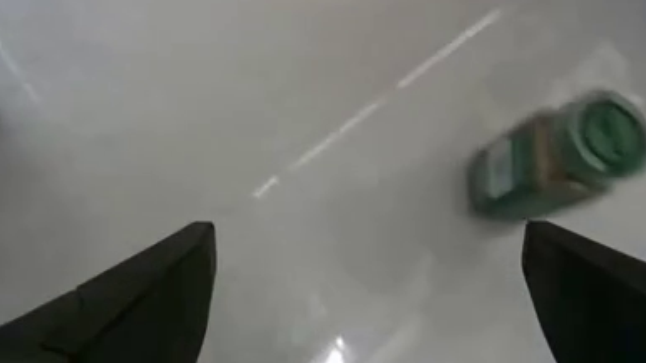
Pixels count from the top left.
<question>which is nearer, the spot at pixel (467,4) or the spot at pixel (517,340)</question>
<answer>the spot at pixel (517,340)</answer>
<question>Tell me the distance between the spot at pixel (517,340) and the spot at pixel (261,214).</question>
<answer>16.8 centimeters</answer>
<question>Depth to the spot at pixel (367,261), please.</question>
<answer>31.9 centimeters</answer>
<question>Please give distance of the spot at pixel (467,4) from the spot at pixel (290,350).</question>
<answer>26.7 centimeters</answer>
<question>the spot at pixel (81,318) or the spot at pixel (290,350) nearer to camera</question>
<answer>the spot at pixel (81,318)</answer>
